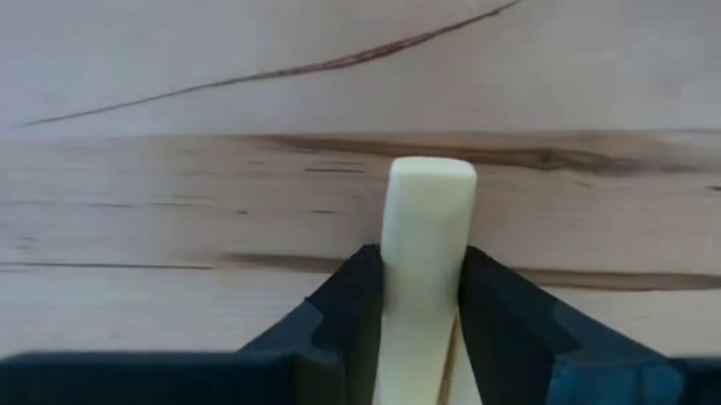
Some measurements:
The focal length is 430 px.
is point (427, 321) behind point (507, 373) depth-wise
yes

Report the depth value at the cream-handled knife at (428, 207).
3.7 inches

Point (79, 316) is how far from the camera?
4.7 inches

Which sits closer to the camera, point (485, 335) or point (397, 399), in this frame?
point (485, 335)

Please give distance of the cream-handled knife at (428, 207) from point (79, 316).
3.8 inches

